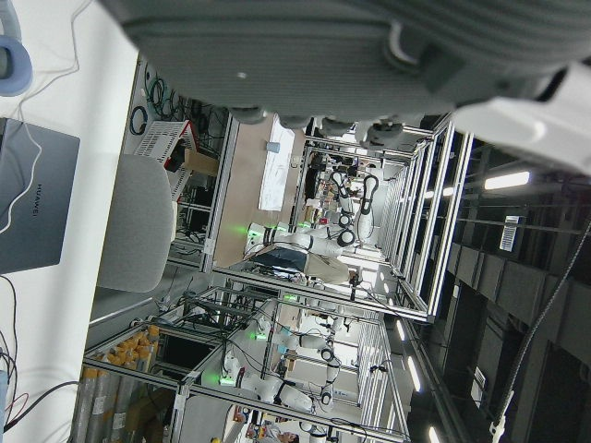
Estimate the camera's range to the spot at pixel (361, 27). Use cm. 8.7 centimetres.
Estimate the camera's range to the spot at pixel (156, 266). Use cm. 121.3 centimetres.
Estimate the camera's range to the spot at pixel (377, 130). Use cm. 20.3 centimetres.
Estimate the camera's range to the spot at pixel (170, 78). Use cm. 11.3 centimetres.
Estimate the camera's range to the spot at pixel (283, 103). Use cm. 11.6 centimetres.
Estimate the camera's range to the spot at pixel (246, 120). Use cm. 15.9 centimetres.
